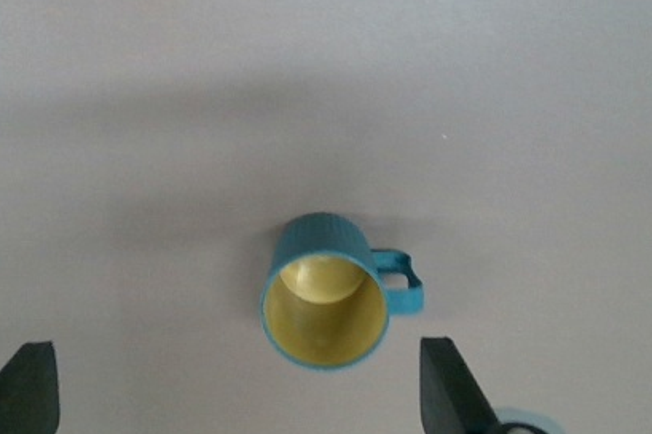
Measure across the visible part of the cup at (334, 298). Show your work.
Real size ~ 8.7 cm
Edge pixels: (272, 263), (387, 329)
Size in pixels = sqrt((387 - 272)**2 + (329 - 263)**2) = 133 px
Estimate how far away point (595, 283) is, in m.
0.47
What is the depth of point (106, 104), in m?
0.48
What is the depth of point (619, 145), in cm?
45.8
